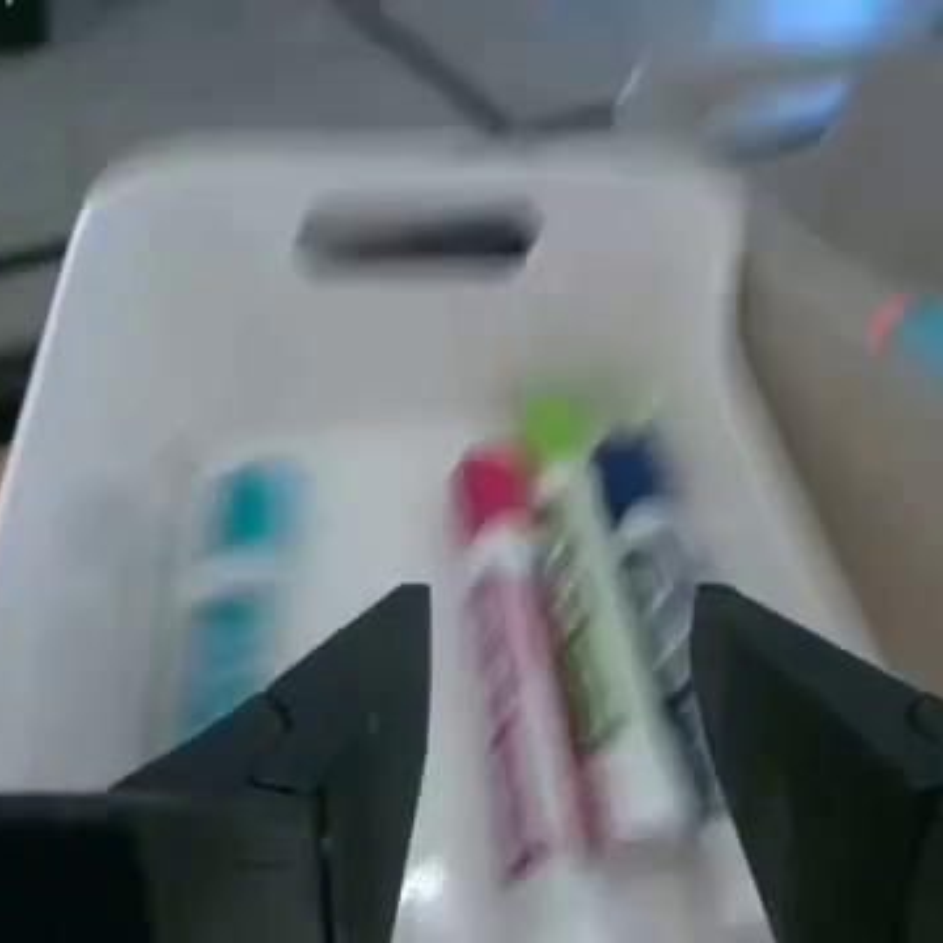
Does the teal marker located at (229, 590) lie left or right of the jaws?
left
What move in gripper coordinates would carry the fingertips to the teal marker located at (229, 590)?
Left: 73 mm, down: 38 mm, forward: 84 mm.
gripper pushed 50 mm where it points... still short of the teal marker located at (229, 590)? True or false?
True.
